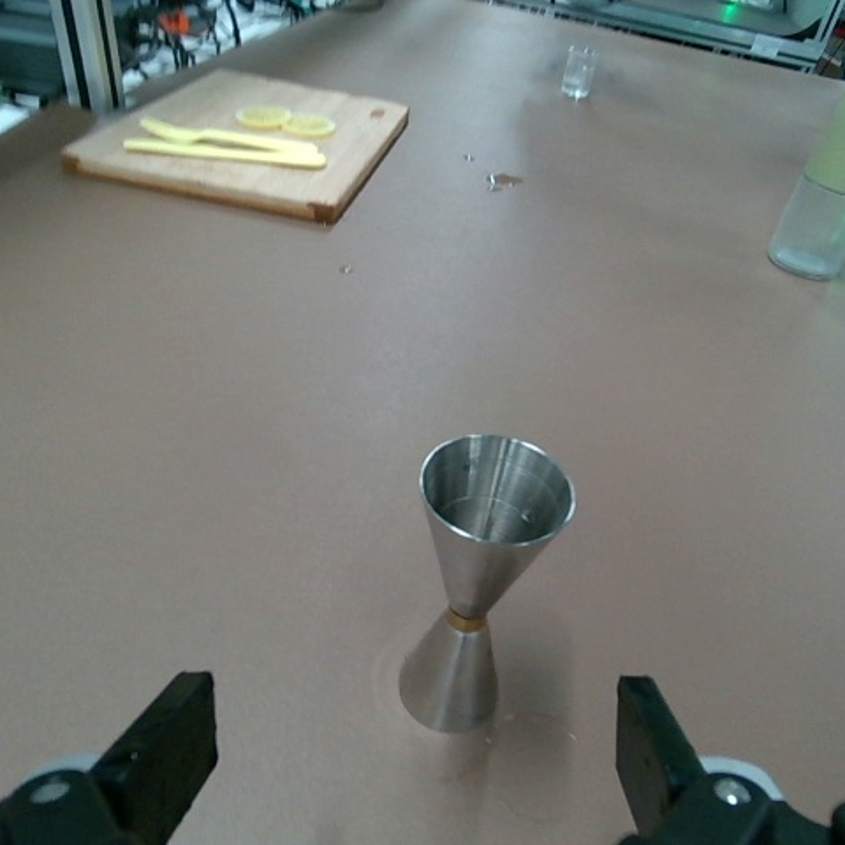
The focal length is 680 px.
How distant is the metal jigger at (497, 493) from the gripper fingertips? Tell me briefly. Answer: About 8.0 cm from the metal jigger at (497, 493).
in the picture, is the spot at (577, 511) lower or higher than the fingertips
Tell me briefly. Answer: The spot at (577, 511) is higher in the picture.
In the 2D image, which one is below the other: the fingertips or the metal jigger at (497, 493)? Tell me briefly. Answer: In the 2D image, the fingertips are below the metal jigger at (497, 493).
